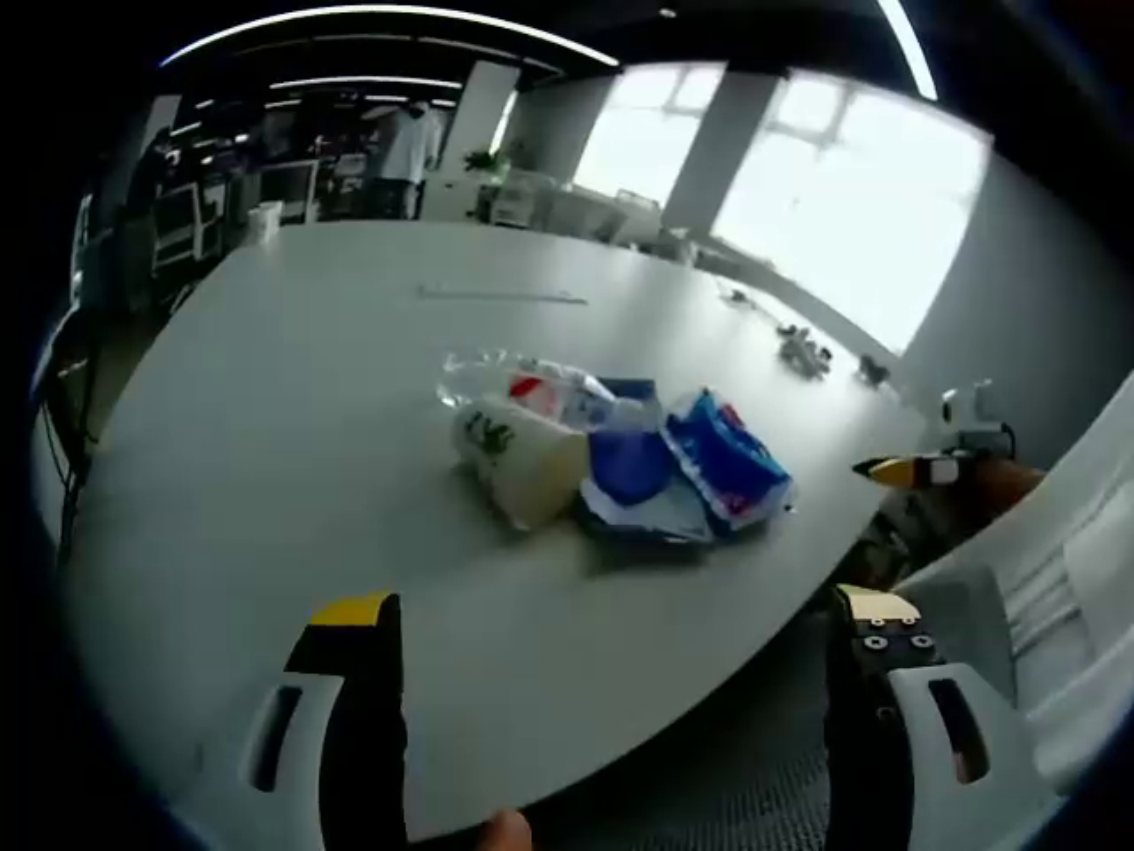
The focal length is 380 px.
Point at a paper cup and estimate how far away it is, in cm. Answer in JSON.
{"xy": [528, 460], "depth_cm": 22.6}
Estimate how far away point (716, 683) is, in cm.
19.9
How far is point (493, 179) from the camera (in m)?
2.60
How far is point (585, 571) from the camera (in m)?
0.24
